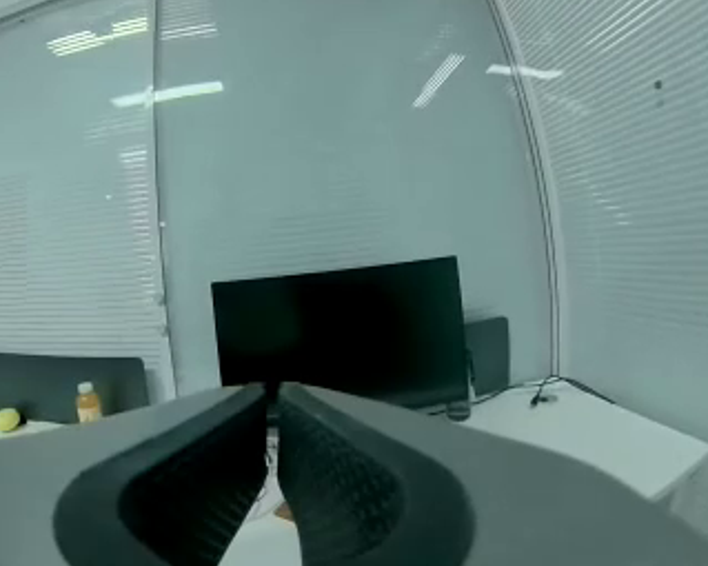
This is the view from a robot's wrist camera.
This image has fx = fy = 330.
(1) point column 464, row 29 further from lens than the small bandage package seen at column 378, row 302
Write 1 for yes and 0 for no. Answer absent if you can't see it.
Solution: absent
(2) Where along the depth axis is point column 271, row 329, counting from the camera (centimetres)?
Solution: 78.2 centimetres
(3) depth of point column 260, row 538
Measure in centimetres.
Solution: 53.4 centimetres
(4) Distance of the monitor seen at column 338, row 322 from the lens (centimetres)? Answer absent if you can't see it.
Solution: 80.1 centimetres
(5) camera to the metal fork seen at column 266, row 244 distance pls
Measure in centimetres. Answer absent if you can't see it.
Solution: absent
